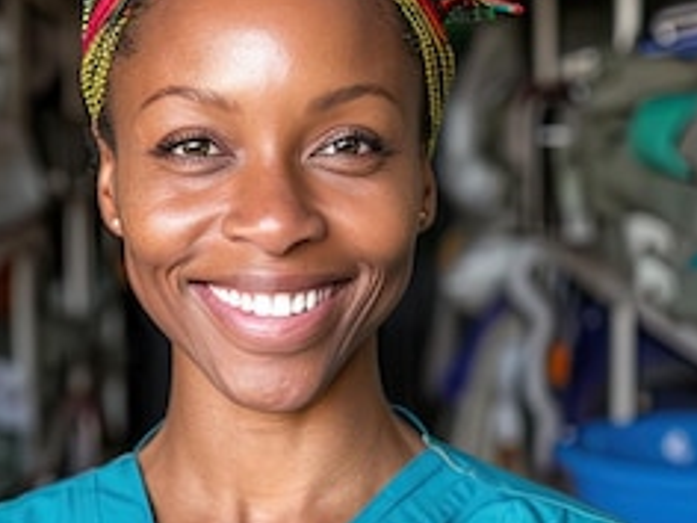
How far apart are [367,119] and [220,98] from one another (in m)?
0.08

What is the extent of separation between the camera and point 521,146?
353 cm

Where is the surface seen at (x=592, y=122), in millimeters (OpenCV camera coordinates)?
(416, -237, 2755)

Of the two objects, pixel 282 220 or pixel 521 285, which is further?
pixel 521 285

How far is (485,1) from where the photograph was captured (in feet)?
3.14

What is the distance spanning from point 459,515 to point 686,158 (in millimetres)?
1241

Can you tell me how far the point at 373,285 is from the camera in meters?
0.91

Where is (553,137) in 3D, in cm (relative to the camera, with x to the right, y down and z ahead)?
(42, -25, 330)

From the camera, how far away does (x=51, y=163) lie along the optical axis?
401 centimetres

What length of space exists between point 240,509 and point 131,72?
0.27 metres

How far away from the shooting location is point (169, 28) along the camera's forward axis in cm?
90

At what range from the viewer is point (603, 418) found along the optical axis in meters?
3.34

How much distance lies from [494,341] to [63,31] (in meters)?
1.49

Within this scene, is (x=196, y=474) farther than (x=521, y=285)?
No

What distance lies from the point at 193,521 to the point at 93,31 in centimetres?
30

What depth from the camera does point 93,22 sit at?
0.96m

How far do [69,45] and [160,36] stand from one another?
3.68m

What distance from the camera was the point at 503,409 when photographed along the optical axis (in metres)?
3.50

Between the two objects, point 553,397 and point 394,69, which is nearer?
point 394,69

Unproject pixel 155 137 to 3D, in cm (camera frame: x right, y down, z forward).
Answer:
(-11, -7, 90)

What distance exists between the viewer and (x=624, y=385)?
3.09 metres
